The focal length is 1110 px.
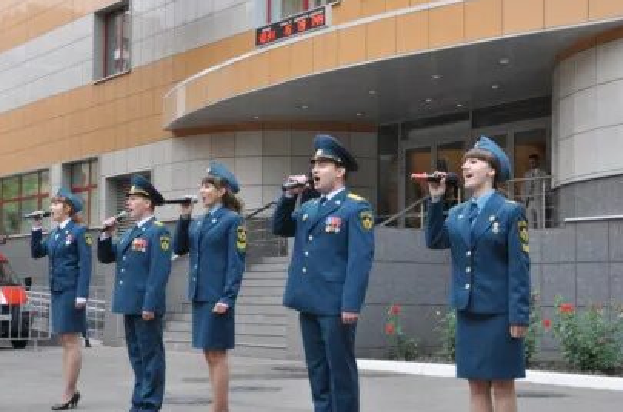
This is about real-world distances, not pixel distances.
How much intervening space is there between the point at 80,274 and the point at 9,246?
2575 cm

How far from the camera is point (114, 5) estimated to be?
100ft

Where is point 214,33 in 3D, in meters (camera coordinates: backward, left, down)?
(-26.44, 2.30, -4.11)

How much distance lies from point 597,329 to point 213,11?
14.9 metres

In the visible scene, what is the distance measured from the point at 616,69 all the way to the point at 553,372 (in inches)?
229

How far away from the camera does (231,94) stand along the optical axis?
23.1 metres

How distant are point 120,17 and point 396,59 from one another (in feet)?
44.2

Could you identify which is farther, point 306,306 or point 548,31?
point 548,31

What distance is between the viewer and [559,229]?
18.1 metres

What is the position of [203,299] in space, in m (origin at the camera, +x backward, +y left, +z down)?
(-8.65, 0.84, 0.73)

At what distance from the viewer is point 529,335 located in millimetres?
15274

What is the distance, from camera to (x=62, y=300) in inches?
410

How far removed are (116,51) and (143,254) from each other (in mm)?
22070

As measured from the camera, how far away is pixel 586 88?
18.3 meters

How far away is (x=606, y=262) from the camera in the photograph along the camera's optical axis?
17.4 meters

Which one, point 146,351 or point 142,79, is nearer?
point 146,351

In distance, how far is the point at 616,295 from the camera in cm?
1716

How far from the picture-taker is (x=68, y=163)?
32.5 meters

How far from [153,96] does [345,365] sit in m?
21.9

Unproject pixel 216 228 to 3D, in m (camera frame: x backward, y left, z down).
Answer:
(-8.74, 0.75, 0.18)

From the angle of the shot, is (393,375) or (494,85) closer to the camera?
(393,375)

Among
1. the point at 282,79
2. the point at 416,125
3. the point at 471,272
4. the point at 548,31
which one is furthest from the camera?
the point at 416,125

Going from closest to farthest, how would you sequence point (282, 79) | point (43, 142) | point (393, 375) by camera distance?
point (393, 375)
point (282, 79)
point (43, 142)
